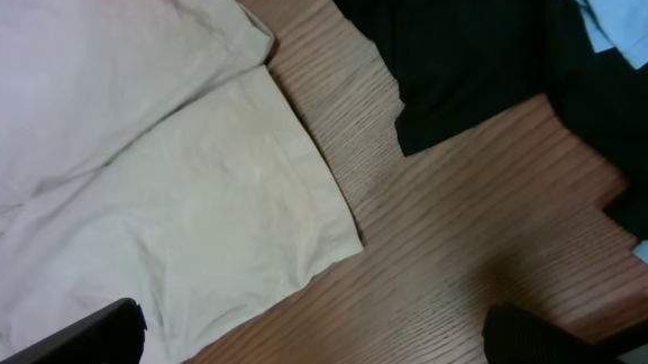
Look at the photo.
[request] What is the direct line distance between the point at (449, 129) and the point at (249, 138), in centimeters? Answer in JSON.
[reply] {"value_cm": 17.7}
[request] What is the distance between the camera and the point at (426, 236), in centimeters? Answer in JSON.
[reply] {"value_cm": 31.7}
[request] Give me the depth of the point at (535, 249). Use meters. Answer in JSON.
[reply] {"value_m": 0.299}
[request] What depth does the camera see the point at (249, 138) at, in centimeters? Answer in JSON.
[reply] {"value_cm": 34.1}
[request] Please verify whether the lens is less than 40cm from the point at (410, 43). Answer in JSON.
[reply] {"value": true}
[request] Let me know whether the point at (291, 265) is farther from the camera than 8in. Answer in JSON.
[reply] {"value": true}
